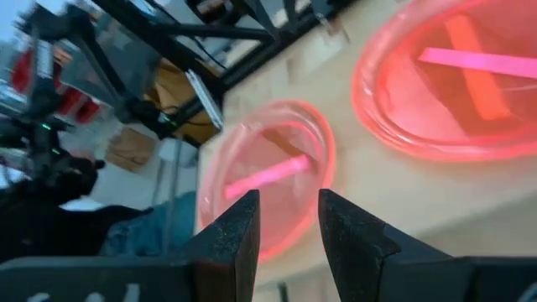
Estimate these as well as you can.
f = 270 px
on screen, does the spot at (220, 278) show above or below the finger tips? below
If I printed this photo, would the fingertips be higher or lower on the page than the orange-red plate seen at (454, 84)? lower
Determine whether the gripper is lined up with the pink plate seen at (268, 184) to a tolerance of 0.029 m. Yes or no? no
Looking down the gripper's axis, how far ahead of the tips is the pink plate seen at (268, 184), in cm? 13.6 cm
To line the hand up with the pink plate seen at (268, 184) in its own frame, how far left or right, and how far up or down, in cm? 0.9 cm to the left; 6.4 cm down
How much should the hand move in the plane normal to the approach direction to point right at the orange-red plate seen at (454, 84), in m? 0.123 m to the right; 0.034 m up
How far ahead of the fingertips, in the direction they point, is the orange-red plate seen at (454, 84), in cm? 10.1 cm
